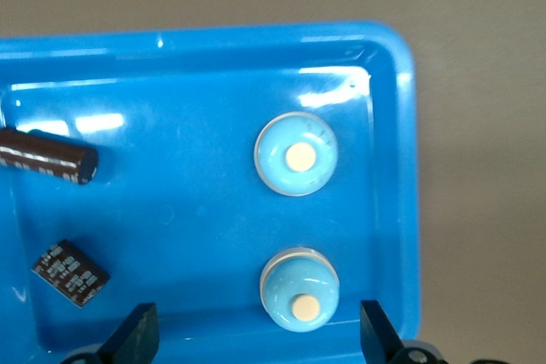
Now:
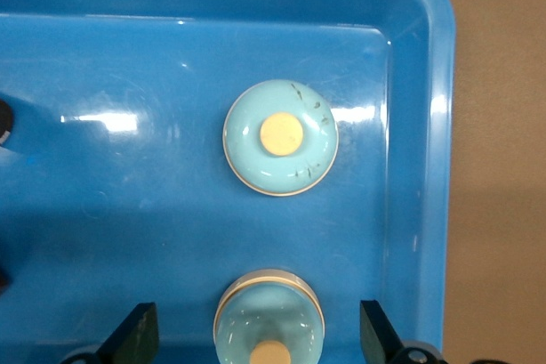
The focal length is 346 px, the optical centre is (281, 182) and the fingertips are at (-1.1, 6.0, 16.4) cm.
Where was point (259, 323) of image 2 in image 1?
[294, 285]
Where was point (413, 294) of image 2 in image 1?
[398, 249]
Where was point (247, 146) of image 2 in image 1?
[276, 165]
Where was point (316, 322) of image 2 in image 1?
[332, 280]
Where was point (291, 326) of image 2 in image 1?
[316, 284]
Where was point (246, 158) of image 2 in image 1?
[276, 174]
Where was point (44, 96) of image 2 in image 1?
[118, 138]
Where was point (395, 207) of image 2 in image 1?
[381, 193]
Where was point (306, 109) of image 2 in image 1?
[316, 137]
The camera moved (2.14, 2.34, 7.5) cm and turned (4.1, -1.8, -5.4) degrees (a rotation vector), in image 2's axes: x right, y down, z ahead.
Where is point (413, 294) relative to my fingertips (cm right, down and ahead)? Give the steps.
Match in image 1: (398, 249)
Lens distortion: small
With the camera's turn undone = (398, 249) rotated by (-4.1, 1.8, 5.4) degrees = (404, 288)
Parallax in x = 404 - 413 = -9 px, too small to triangulate
Depth ≈ 18.6 cm
Right of the camera = (x - centre x) * depth / focal length = (413 - 281) * 18.6 / 346 = 7.1 cm
Down from the camera = (y - centre y) * depth / focal length = (294 - 182) * 18.6 / 346 = 6.0 cm
From the fingertips = (right, down, depth) - fingertips = (7.1, 6.0, 18.6) - (-1.1, 6.0, 16.4) = (8.2, 0.0, 2.2) cm
Between the fingers? no
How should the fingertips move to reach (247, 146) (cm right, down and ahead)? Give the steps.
Match in image 1: (276, 165)
Lens distortion: small
With the camera's turn undone = (276, 165) rotated by (-4.1, 1.8, 5.4) degrees = (287, 190)
Parallax in y = 190 - 146 = 44 px
Pixels from centre = 190 - 182 = 8 px
Depth = (focal length * move down - pixels from centre * move ahead) / parallax = (346 * 2.34 - 8 * 7.5) / 44 = (809.64 - 60) / 44 = 749.64 / 44 = 17.0 cm
Right of the camera = (x - centre x) * depth / focal length = (247 - 281) * 17.0 / 346 = -1.7 cm
Down from the camera = (y - centre y) * depth / focal length = (146 - 182) * 17.0 / 346 = -1.8 cm
From the fingertips = (right, down, depth) - fingertips = (-1.7, -1.8, 17.0) - (-1.1, 6.0, 16.4) = (-0.6, -7.8, 0.6) cm
Between the fingers? no
